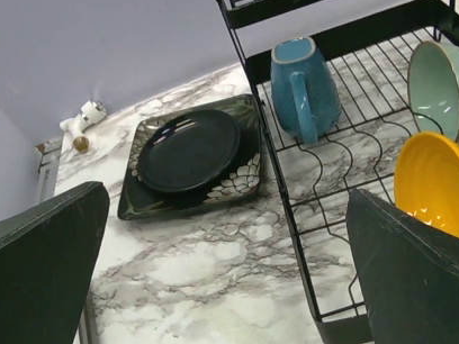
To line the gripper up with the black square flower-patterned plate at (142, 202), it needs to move 11.3 centimetres to the left.
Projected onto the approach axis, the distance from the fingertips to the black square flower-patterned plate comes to 22.8 centimetres.
